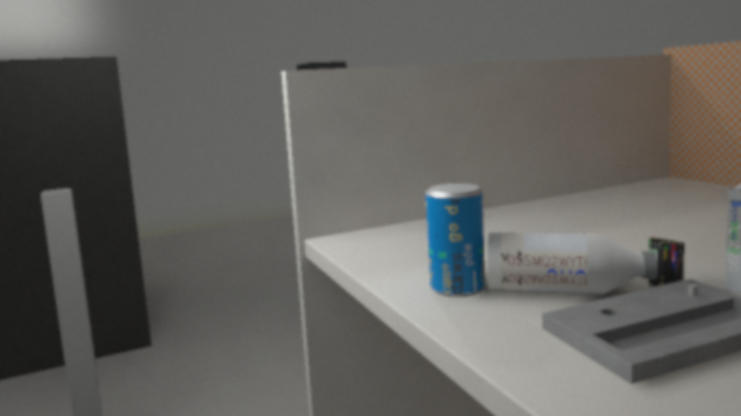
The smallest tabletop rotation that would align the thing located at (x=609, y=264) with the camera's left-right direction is 17 deg.
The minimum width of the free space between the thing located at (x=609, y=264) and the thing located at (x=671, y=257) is 1cm.
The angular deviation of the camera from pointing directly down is 78 deg.
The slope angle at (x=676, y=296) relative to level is 0 deg.
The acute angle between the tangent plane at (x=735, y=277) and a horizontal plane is 90 deg.
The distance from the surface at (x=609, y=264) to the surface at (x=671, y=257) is 8cm.
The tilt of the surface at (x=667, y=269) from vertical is 0 deg.
